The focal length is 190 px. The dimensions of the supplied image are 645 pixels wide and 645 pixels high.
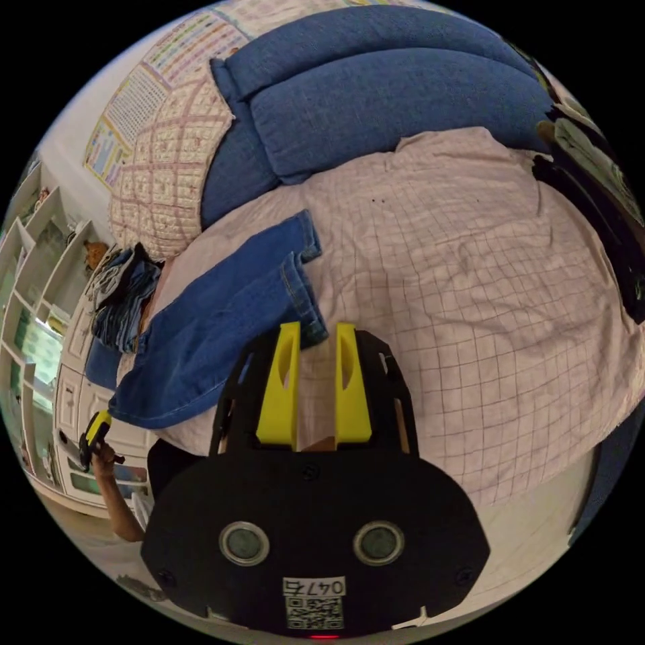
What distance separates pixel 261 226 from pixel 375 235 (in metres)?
0.385

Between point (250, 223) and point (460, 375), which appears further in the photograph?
point (250, 223)

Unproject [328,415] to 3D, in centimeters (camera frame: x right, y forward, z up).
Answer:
(0.3, 22.9, -11.1)

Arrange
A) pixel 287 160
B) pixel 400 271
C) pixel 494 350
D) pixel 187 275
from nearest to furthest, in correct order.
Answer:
pixel 494 350 → pixel 400 271 → pixel 287 160 → pixel 187 275

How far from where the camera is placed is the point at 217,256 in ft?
1.889

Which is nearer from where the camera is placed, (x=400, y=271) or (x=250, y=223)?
(x=400, y=271)

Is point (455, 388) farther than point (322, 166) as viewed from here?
No

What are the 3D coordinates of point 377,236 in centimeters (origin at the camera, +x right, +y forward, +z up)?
(9.6, 31.5, 17.0)

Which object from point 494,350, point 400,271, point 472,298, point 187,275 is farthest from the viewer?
point 187,275

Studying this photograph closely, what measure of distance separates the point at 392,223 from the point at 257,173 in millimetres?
622

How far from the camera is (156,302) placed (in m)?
0.766

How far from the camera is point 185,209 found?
2.017ft

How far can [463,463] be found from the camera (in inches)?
5.74

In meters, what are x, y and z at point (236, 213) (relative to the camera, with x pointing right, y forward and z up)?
(-0.382, 0.669, 0.490)

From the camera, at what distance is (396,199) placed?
1.119 ft

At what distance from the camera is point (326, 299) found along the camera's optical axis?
30.1 centimetres

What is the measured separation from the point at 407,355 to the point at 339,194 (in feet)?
1.443

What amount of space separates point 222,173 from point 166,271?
67.4cm

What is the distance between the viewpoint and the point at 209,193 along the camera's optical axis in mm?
580

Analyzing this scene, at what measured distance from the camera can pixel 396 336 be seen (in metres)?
0.233

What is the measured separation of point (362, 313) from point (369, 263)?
0.093 meters

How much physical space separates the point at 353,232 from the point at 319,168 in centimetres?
40.8

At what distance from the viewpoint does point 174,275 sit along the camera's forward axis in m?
0.761
